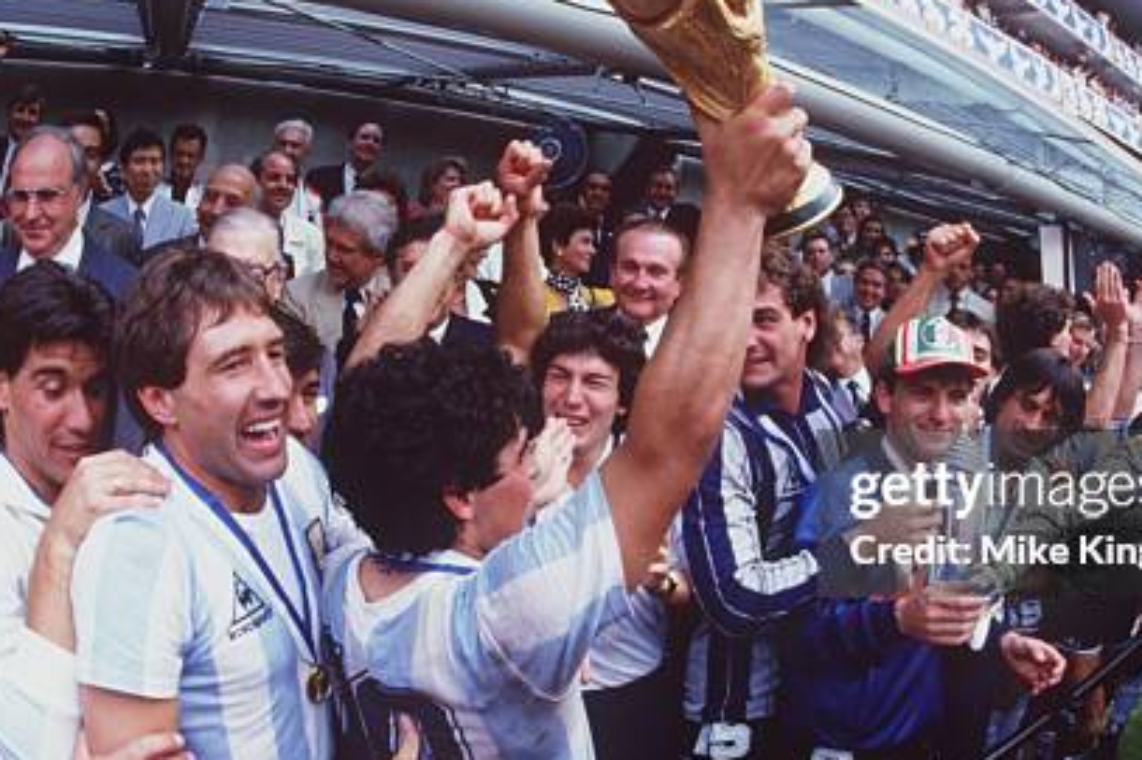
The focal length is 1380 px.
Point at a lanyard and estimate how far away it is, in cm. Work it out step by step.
Position in the image: (259, 556)
Edges: (161, 447), (318, 663)
Apparent span = √((318 − 161)² + (663 − 447)²) = 267 px
Actual span ≈ 31.4 cm
Depth = focal length × actual span / apparent span = 1380 × 31.4 / 267 = 162.3 cm
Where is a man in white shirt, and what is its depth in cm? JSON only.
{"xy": [32, 520], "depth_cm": 159.6}
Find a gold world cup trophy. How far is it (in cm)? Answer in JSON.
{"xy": [700, 12], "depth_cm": 129.4}
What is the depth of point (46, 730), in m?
1.52
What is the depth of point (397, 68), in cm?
202.9
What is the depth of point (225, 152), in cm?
202.3
